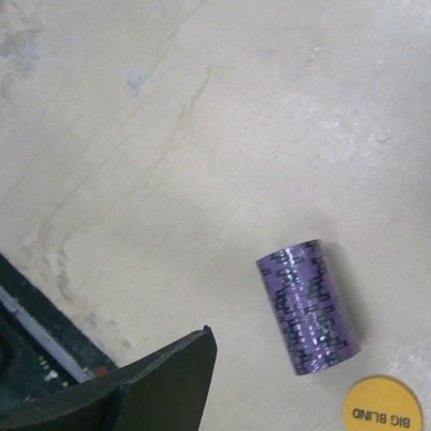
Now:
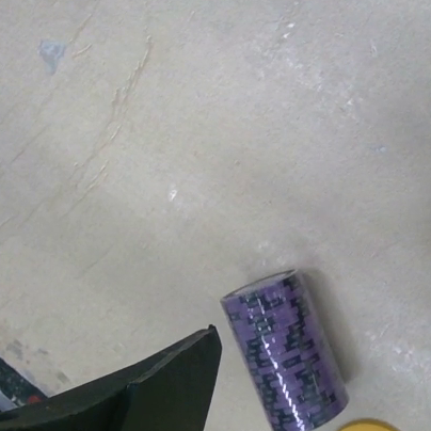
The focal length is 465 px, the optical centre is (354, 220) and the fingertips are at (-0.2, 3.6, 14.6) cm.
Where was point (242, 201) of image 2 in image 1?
[277, 188]
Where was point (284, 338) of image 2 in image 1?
[305, 289]
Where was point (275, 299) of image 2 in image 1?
[299, 256]
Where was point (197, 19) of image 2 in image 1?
[245, 48]
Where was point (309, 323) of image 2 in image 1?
[327, 280]
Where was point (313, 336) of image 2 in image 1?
[329, 291]
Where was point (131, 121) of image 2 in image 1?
[192, 129]
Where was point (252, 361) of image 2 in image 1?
[279, 309]
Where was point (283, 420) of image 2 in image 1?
[303, 360]
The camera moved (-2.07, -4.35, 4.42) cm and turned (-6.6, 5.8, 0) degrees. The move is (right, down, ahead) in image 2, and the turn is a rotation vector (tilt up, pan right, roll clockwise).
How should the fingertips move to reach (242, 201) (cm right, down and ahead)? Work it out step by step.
In image 1: (277, 188)
Lens distortion: small
Corrected for the turn = (277, 188) rotated by (6.6, -5.8, 0) degrees = (226, 132)
Disparity in y = 132 − 201 = -69 px
Pixels from centre = 132 − 220 = -88 px
Depth = (focal length × move down − pixels from centre × move ahead) / disparity = (465 × (-4.35) − (-88) × 4.42) / (-69) = (-2022.75 − (-388.96)) / (-69) = -1633.79 / (-69) = 23.7 cm
Right of the camera = (x − centre x) × depth / focal length = (242 − 354) × 23.7 / 465 = -5.7 cm
Down from the camera = (y − centre y) × depth / focal length = (201 − 220) × 23.7 / 465 = -1.0 cm
Offset = (right, down, depth) − fingertips = (-5.7, -1.0, 23.7) − (-0.2, 3.6, 14.6) = (-5.5, -4.6, 9.1) cm
Is that point where the fingertips would close? no
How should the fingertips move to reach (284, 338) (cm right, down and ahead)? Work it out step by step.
In image 1: (305, 289)
Lens distortion: small
Corrected for the turn = (305, 289) rotated by (6.6, -5.8, 0) degrees = (257, 236)
Disparity in y = 236 − 338 = -102 px
Pixels from centre = 236 − 220 = 16 px
Depth = (focal length × move down − pixels from centre × move ahead) / disparity = (465 × (-4.35) − 16 × 4.42) / (-102) = (-2022.75 − 70.72) / (-102) = -2093.47 / (-102) = 20.5 cm
Right of the camera = (x − centre x) × depth / focal length = (284 − 354) × 20.5 / 465 = -3.1 cm
Down from the camera = (y − centre y) × depth / focal length = (338 − 220) × 20.5 / 465 = 5.2 cm
Offset = (right, down, depth) − fingertips = (-3.1, 5.2, 20.5) − (-0.2, 3.6, 14.6) = (-2.9, 1.6, 5.9) cm
Is that point where the fingertips would close? no
